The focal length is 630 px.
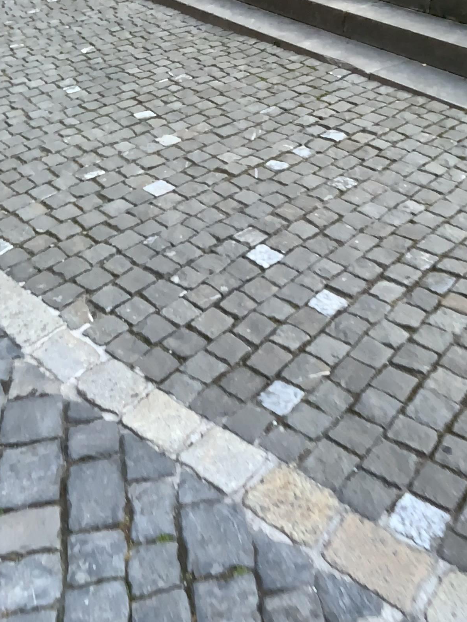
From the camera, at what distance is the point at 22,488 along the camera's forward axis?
1507 mm

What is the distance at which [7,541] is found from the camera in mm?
1396

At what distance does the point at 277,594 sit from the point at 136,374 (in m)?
0.75

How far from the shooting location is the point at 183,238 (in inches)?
91.2

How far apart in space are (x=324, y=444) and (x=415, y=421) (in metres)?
0.25

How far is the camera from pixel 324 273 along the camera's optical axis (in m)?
2.11

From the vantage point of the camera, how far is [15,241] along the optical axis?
241 cm

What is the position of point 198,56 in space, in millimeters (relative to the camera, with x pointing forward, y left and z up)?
(3965, 220, 1597)

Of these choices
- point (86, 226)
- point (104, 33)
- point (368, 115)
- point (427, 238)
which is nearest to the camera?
point (427, 238)

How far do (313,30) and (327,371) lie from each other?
300 cm

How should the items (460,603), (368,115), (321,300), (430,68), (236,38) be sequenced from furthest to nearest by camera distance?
(236,38) > (430,68) > (368,115) > (321,300) > (460,603)

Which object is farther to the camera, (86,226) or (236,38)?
(236,38)

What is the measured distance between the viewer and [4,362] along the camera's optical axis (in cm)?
187

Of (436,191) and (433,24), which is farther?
(433,24)

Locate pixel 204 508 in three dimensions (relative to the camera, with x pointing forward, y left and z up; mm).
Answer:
(1455, 68, -460)

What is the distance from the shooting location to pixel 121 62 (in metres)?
3.95

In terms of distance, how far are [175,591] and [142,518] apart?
19 centimetres

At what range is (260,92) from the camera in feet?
11.2

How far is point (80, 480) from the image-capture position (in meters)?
1.54

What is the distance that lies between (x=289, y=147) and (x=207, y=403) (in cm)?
156

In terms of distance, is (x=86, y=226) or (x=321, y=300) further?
(x=86, y=226)

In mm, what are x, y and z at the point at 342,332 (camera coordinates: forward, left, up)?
(1889, -328, -66)

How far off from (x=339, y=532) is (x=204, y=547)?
0.30m
